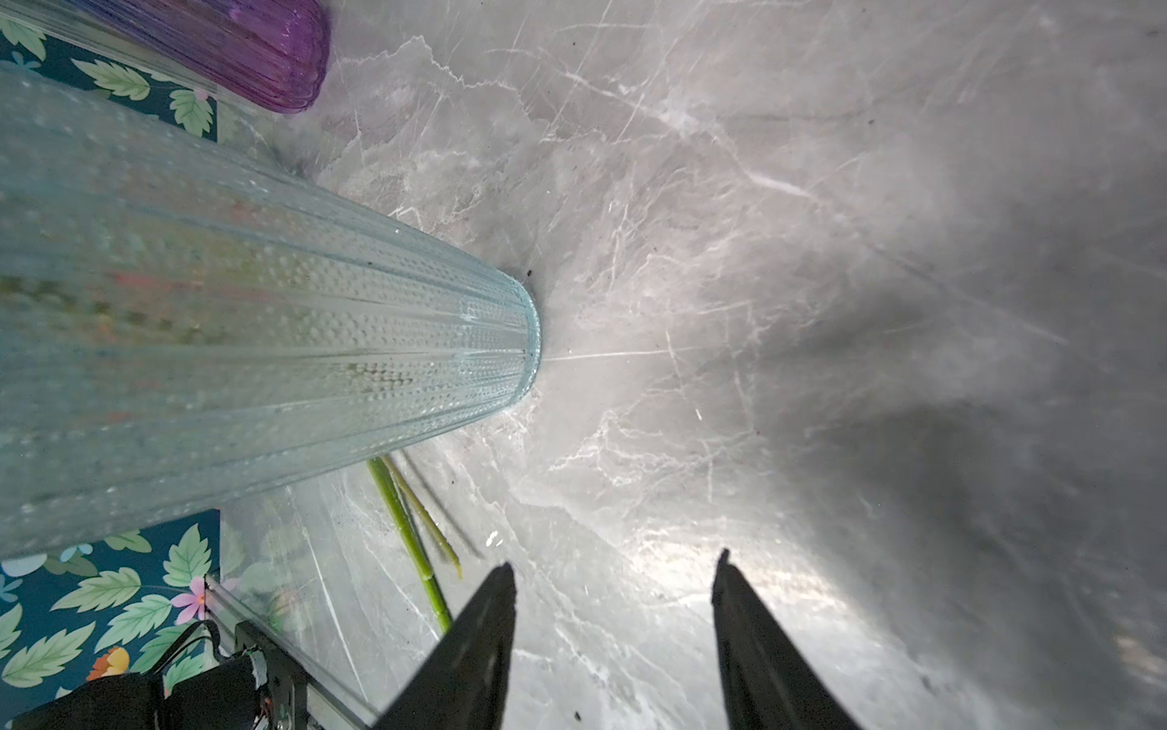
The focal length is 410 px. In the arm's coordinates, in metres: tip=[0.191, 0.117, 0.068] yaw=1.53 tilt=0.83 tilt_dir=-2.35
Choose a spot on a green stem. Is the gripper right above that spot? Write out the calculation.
Green stem: pixel (411, 543)
Where the gripper would land: (714, 516)
Offset right in the picture ≈ -0.193 m
Offset up in the picture ≈ -0.050 m
Picture right, in the arm's axes = (cos(yaw), sin(yaw)) = (cos(1.53), sin(1.53)) = (0.041, 0.999)
Picture up, in the arm's axes = (-sin(yaw), cos(yaw)) = (-0.999, 0.041)
Move = offset right * picture right + offset up * picture up = -0.193 * (0.041, 0.999) + (-0.050) * (-0.999, 0.041) = (0.042, -0.195) m
Goal = tip + move = (0.191, 0.117) + (0.042, -0.195) = (0.233, -0.078) m
Distance to move = sqrt(0.042^2 + (-0.195)^2) = 0.199 m
Lined up (within 0.02 m)? 0.199 >= 0.02, so no
